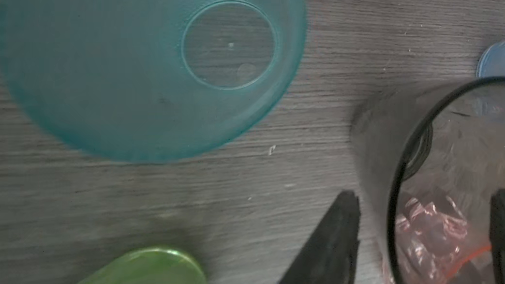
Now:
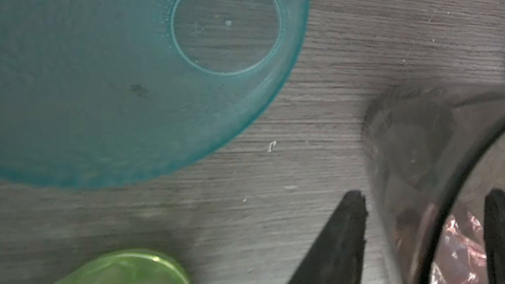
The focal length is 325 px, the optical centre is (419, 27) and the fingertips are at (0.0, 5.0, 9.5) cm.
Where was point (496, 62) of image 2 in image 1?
[465, 66]
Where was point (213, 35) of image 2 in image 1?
[217, 56]
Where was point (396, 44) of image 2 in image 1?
[377, 55]
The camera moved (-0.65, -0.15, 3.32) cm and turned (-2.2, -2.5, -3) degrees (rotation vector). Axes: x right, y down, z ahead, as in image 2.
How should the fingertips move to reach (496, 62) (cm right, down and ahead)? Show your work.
Same point in image 1: (465, 66)
Lens distortion: small
Without the rotation = (465, 66) rotated by (2.2, 2.5, 3) degrees = (478, 56)
Disparity in x = 478 - 496 = -18 px
Pixels from centre = 478 - 419 = 59 px
Depth = (focal length * move right - pixels from centre * move ahead) / disparity = (325 * (-0.65) - 59 * 3.32) / (-18) = (-211.25 - 195.88) / (-18) = -407.13 / (-18) = 22.6 cm
Right of the camera = (x - centre x) * depth / focal length = (496 - 419) * 22.6 / 325 = 5.4 cm
Down from the camera = (y - centre y) * depth / focal length = (62 - 27) * 22.6 / 325 = 2.4 cm
Offset = (right, down, depth) - fingertips = (5.4, 2.4, 22.6) - (0.0, 5.0, 9.5) = (5.4, -2.6, 13.1) cm
Between the fingers? no
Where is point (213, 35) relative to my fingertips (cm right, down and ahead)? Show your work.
Same point in image 1: (217, 56)
Lens distortion: small
Without the rotation = (217, 56) rotated by (2.2, 2.5, 3) degrees = (236, 33)
Disparity in x = 236 - 213 = 23 px
Pixels from centre = 236 - 419 = -183 px
Depth = (focal length * move right - pixels from centre * move ahead) / disparity = (325 * (-0.65) - (-183) * 3.32) / 23 = (-211.25 - (-607.56)) / 23 = 396.31 / 23 = 17.2 cm
Right of the camera = (x - centre x) * depth / focal length = (213 - 419) * 17.2 / 325 = -10.9 cm
Down from the camera = (y - centre y) * depth / focal length = (35 - 27) * 17.2 / 325 = 0.4 cm
Offset = (right, down, depth) - fingertips = (-10.9, 0.4, 17.2) - (0.0, 5.0, 9.5) = (-10.9, -4.6, 7.7) cm
Between the fingers? no
